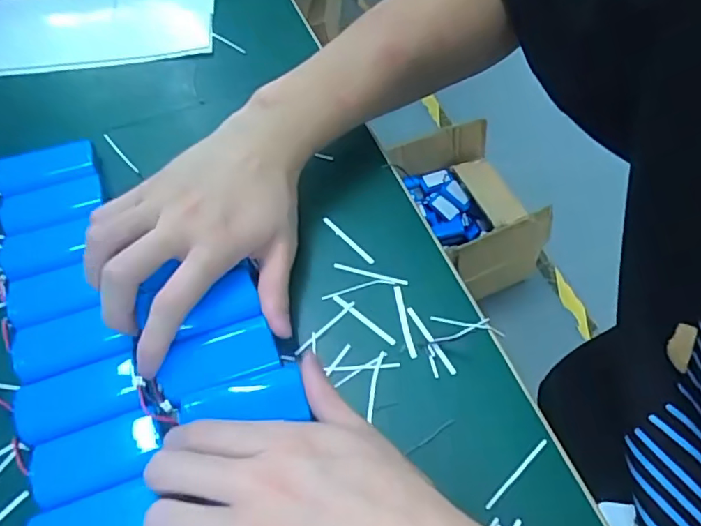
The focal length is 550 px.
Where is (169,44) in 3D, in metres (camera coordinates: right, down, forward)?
(-0.191, -0.232, 0.588)

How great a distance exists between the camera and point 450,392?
0.32 metres

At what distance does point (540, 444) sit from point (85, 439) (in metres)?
0.25

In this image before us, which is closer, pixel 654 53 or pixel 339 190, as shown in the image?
pixel 654 53

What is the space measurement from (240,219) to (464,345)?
156 mm

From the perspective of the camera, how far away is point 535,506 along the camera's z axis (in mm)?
287

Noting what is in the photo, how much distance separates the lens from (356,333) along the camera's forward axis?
0.34 meters

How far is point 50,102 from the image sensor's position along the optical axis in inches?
18.34

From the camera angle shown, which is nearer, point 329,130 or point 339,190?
point 329,130

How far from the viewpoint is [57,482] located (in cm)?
29.2

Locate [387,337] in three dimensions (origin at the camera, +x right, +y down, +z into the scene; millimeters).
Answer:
(23, 46, 340)

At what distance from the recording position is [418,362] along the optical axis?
0.33 meters

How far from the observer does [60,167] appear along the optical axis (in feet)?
1.34

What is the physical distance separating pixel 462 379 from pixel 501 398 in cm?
2.4

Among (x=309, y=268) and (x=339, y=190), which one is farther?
(x=339, y=190)

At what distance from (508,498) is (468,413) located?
4.9 cm

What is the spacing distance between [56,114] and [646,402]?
49.3 centimetres

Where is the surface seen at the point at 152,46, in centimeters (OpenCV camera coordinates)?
(-21.0, -23.0, 58.9)

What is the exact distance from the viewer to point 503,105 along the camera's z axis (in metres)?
1.01

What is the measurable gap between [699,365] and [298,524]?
0.730 ft

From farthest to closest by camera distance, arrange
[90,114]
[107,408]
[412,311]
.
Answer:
[90,114]
[412,311]
[107,408]

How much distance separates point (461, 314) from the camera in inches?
13.57

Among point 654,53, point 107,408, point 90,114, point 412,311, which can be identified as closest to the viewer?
point 654,53
